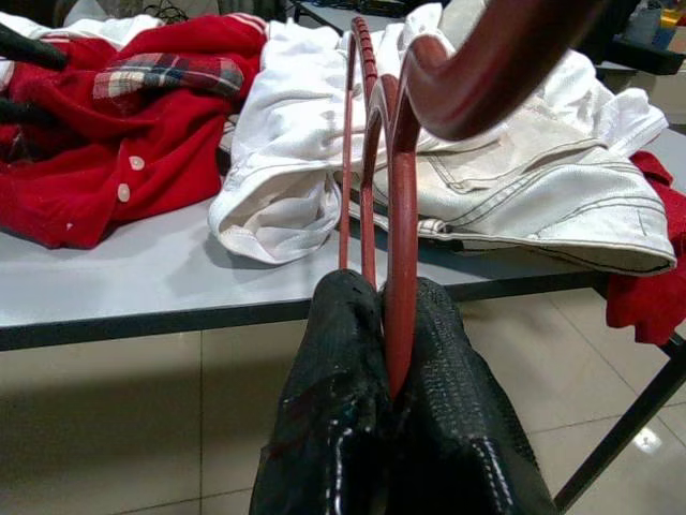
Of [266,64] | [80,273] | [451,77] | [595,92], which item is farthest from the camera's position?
[595,92]

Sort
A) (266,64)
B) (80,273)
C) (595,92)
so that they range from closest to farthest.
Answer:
1. (80,273)
2. (266,64)
3. (595,92)

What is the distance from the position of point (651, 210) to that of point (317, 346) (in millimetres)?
278

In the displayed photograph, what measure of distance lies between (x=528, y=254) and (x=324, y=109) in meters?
0.177

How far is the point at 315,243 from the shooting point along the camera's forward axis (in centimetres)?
27.2

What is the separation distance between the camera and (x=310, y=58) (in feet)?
1.096

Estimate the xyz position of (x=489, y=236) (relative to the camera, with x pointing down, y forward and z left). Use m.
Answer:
(-0.011, 0.266, -0.088)

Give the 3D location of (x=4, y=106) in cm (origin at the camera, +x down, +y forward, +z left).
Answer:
(-9.1, 26.5, 20.9)

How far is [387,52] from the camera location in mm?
378

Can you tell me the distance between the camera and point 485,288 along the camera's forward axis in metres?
0.291

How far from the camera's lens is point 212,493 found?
32.56 inches

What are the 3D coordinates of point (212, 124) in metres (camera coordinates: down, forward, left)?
(-0.094, 0.315, 0.096)

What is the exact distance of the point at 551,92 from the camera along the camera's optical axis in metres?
0.414

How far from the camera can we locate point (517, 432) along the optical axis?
0.185ft

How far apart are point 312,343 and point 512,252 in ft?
0.906

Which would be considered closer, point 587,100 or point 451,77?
point 451,77

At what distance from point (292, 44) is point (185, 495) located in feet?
2.707

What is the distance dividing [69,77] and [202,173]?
0.104 m

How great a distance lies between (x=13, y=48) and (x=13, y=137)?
5.5 cm

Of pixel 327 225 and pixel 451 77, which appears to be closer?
pixel 451 77

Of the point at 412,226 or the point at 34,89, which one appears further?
the point at 34,89

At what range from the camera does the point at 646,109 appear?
432mm

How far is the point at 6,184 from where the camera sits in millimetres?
246
